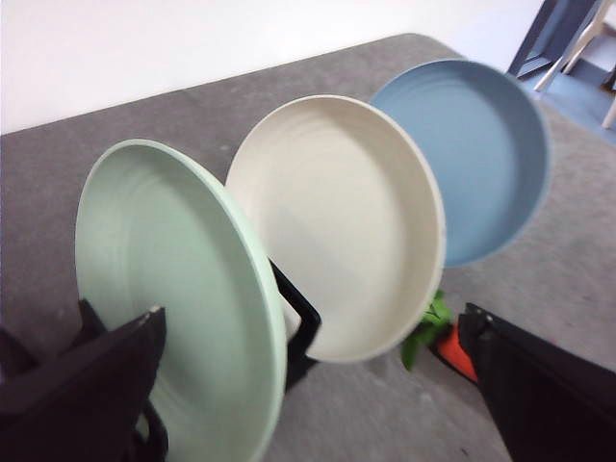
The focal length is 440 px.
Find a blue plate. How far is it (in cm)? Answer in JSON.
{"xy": [477, 129], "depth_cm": 42.6}
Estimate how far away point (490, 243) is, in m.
0.413
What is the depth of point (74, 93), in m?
0.520
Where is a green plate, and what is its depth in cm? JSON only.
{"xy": [164, 238], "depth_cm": 29.4}
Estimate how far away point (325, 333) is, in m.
0.345
